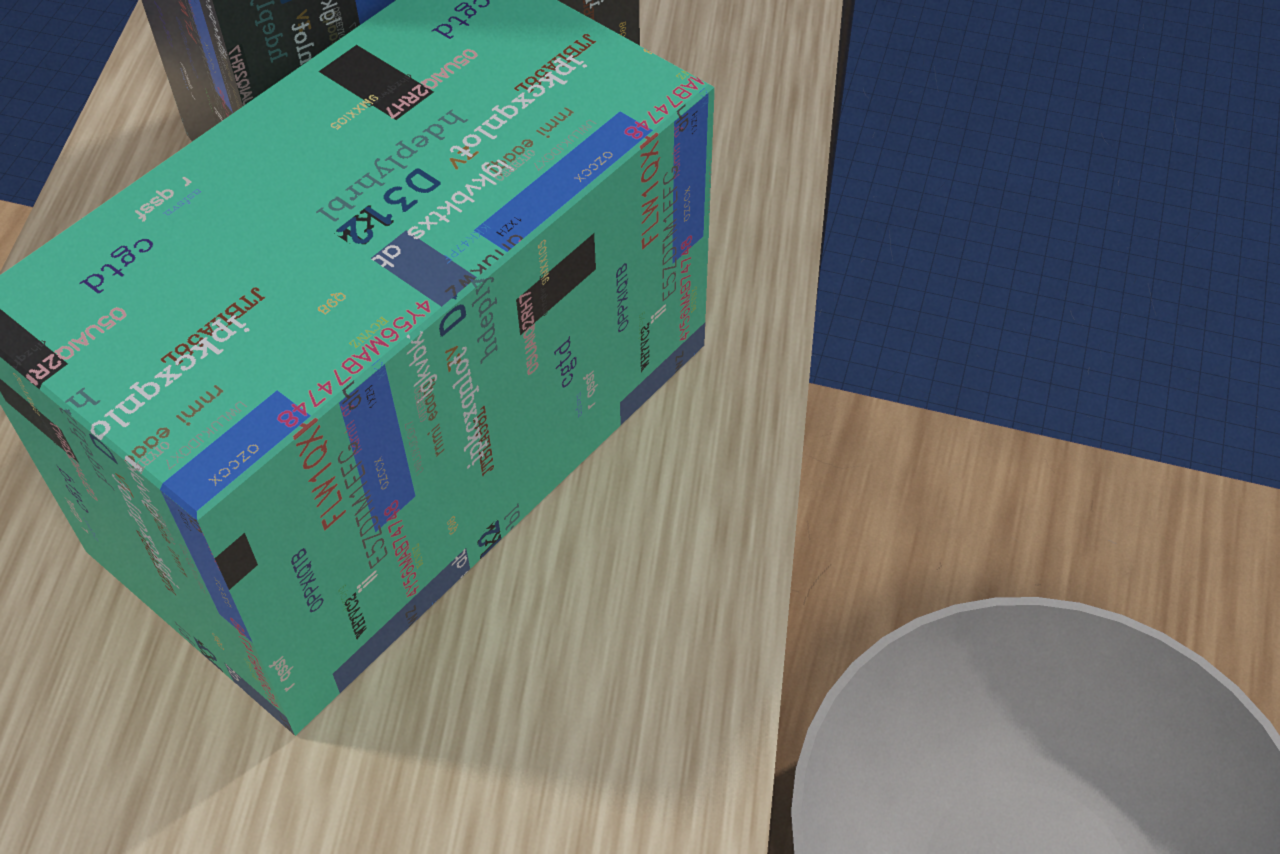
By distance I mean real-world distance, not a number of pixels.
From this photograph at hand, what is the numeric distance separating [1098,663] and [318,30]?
33.9cm

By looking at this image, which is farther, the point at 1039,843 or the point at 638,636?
the point at 1039,843

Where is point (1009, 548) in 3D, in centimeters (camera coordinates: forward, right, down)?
(57.2, 13.9, 4.6)

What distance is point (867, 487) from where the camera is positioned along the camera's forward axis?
0.59m

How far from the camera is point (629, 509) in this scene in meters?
0.31

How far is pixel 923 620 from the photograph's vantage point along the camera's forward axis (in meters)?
0.50

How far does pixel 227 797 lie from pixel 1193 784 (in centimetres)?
34.1

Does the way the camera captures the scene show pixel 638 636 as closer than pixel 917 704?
Yes

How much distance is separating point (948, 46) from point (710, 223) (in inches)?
67.26

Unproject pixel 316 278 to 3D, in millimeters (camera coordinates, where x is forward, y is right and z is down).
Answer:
(249, -53, -24)

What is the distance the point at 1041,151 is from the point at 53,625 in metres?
1.71

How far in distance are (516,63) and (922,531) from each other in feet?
1.12

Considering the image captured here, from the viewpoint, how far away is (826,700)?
48.5 centimetres

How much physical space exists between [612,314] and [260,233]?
0.231 feet

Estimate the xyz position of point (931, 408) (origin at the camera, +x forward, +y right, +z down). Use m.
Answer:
(1.622, 0.311, -0.020)

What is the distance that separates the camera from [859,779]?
1.633 feet

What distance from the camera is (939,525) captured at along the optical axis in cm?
57.9

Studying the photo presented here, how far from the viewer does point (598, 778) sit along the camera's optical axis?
0.911 ft

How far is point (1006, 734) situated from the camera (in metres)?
0.52

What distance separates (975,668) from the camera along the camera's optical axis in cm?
51.4
